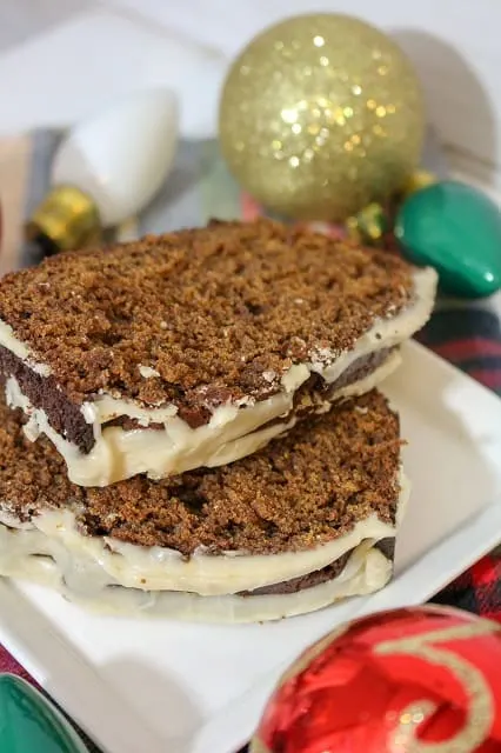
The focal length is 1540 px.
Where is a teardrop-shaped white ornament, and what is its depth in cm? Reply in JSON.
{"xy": [121, 153], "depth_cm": 46.3}
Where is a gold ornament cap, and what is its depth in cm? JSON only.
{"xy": [65, 220], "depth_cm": 45.3}
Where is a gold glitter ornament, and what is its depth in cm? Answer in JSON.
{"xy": [322, 118], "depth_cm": 43.9}
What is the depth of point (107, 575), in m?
0.362
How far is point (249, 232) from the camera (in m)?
0.419
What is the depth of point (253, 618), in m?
0.364
